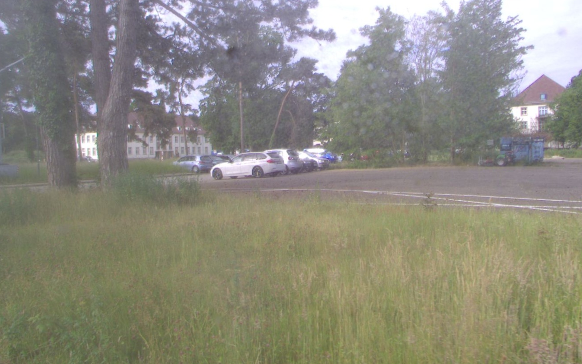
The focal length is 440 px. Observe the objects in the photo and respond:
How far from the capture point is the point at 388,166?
94.2ft

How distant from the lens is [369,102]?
96.2 ft

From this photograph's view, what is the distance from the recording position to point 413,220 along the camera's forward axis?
6.08 meters

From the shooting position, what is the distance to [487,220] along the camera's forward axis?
6338 mm

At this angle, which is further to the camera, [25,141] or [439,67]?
[25,141]

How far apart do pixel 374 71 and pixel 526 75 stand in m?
9.21

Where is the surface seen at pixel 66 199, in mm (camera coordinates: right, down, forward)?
(-5100, 370, 9858)

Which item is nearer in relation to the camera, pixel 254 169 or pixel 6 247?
pixel 6 247

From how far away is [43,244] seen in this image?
5900 millimetres

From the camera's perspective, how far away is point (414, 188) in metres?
13.2

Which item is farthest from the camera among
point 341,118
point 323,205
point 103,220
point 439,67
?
point 439,67

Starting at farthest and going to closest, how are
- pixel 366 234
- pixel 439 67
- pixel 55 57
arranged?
1. pixel 439 67
2. pixel 55 57
3. pixel 366 234

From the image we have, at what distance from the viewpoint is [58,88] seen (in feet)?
36.9

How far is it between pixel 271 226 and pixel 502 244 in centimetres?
297

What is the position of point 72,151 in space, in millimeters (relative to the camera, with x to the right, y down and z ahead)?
(-5909, -783, 11668)

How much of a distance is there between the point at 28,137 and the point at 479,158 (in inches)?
2743

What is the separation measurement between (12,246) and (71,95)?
6812 millimetres

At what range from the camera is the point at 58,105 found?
443 inches

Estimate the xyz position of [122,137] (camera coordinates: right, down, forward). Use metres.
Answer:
(-4.58, -1.17, 11.72)

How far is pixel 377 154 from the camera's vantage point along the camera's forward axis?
28.9 m

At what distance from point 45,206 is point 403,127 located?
24.6 metres

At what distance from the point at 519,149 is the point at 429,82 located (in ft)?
22.9

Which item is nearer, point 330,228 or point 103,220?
point 330,228
